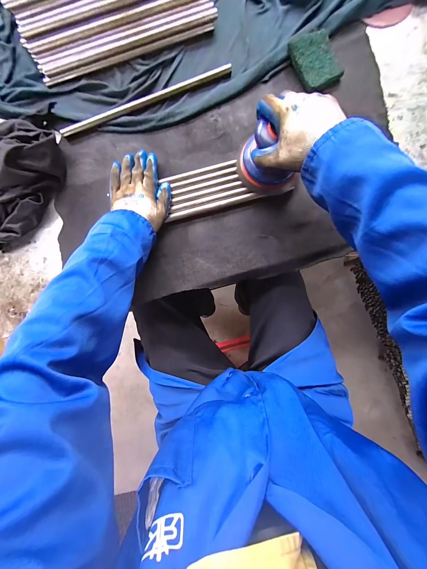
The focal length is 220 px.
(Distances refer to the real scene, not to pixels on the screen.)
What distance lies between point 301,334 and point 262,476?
309 mm

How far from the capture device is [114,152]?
1.434 feet

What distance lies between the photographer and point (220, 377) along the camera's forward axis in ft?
1.473

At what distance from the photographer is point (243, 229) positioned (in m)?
0.409

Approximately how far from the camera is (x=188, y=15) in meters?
0.430

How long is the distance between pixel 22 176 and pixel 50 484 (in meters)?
0.455

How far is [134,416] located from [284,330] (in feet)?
3.210

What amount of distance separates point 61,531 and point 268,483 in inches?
6.35

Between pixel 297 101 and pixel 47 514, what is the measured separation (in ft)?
1.583

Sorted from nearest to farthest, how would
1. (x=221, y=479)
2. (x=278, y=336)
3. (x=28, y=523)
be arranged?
1. (x=28, y=523)
2. (x=221, y=479)
3. (x=278, y=336)

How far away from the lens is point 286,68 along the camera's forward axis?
1.408ft

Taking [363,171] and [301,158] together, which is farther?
[301,158]

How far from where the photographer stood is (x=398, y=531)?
161mm

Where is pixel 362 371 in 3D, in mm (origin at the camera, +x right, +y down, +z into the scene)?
(690, 400, 1026)

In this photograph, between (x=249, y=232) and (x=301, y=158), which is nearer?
(x=301, y=158)

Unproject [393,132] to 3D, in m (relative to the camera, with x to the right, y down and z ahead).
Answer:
(0.332, -0.280, 0.409)

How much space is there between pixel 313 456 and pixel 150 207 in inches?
15.47

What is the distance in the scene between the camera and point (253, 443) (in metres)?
0.220

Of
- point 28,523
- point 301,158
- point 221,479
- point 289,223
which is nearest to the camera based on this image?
point 28,523

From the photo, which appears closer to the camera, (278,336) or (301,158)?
(301,158)

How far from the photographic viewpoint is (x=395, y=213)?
0.769 feet

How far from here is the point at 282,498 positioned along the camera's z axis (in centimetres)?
17.4

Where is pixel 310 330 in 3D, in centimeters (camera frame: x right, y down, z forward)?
(20.2, 9.5, 46.0)
